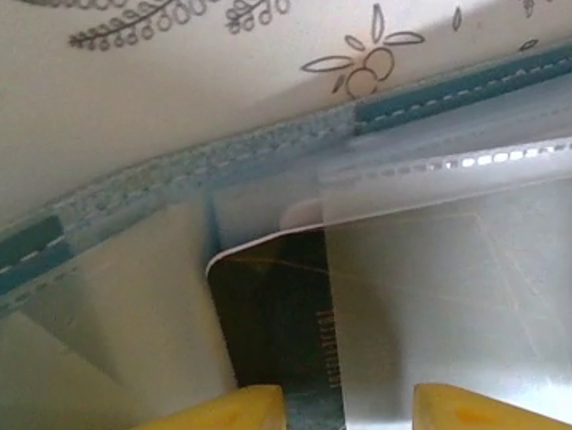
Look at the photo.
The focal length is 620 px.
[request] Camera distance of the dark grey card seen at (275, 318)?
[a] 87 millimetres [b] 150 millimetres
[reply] a
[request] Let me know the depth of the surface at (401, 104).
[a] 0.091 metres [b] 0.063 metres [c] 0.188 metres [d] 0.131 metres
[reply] a
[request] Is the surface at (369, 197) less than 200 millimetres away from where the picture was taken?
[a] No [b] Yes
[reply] b
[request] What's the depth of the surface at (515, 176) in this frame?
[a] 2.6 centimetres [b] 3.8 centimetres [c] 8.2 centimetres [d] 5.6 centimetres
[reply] c
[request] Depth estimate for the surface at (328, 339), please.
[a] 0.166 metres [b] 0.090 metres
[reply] b
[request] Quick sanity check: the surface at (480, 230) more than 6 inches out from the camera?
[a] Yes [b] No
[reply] b
